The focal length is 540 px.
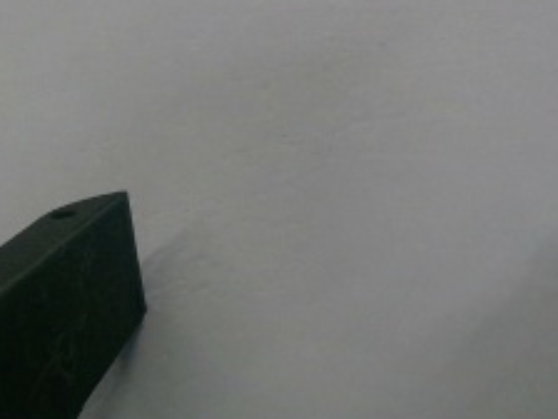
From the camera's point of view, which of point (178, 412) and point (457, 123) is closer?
point (178, 412)

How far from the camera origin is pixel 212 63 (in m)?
0.126

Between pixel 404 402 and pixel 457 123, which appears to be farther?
pixel 457 123

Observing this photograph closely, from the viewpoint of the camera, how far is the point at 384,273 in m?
0.100

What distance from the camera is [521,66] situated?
0.118 meters

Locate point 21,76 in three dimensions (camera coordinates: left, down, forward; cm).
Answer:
(5.6, -2.9, 12.9)

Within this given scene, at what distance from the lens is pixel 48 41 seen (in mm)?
133

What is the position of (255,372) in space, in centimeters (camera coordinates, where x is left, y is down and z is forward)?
(0.4, 2.8, 9.4)

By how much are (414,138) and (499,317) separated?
0.135ft

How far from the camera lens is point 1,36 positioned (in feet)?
0.443

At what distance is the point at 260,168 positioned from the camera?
11.2cm

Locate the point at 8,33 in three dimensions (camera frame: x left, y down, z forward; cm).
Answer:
(6.1, -4.0, 13.5)

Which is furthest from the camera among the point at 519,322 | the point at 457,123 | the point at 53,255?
the point at 457,123

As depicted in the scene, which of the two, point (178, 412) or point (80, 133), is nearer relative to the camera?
point (178, 412)

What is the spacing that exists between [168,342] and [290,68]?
0.065 metres

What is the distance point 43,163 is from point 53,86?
0.020 m

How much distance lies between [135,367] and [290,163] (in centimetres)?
4.8

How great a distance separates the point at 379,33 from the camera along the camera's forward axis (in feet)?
0.413

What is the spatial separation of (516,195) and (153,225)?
0.237 ft

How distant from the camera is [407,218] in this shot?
0.104 metres

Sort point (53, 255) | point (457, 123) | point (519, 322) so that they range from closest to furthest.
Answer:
point (53, 255)
point (519, 322)
point (457, 123)

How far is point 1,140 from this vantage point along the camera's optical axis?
122 millimetres
